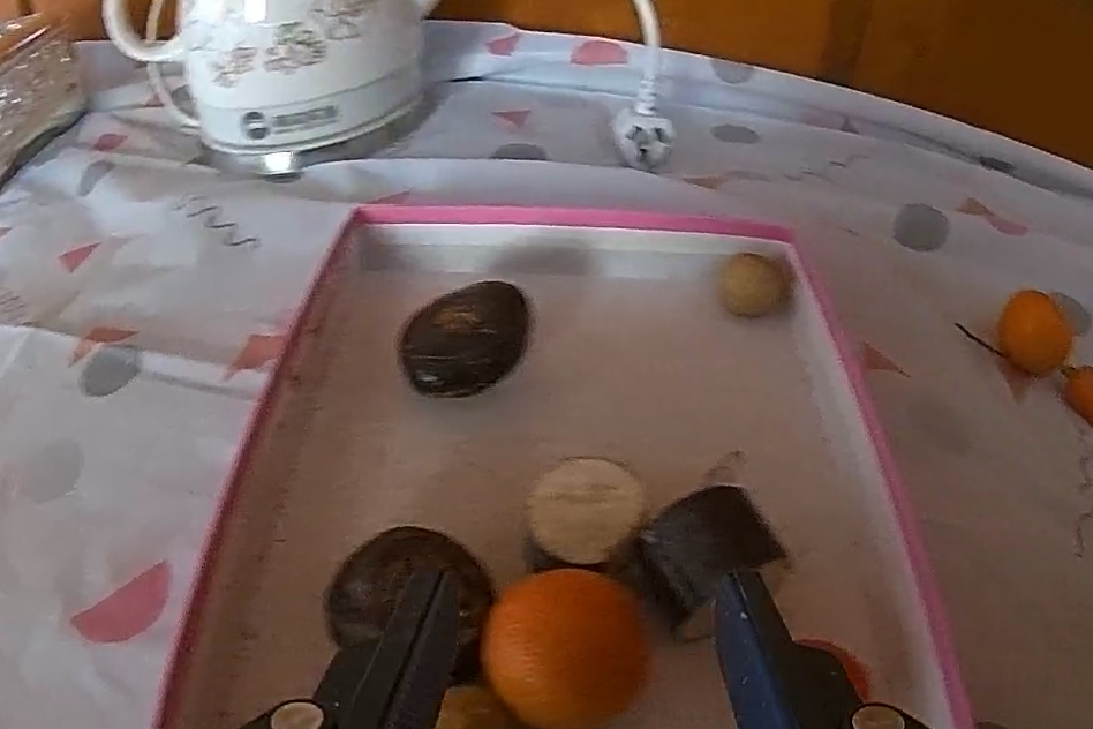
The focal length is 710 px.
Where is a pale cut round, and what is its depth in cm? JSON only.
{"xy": [585, 511], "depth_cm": 18.2}
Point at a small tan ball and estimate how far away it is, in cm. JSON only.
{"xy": [754, 284], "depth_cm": 27.0}
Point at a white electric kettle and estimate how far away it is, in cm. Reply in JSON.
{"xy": [296, 44], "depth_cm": 31.3}
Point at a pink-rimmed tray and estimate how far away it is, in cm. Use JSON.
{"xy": [567, 217], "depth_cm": 28.3}
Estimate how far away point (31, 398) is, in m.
0.231
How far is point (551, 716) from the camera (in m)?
0.143
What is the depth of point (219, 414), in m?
0.233
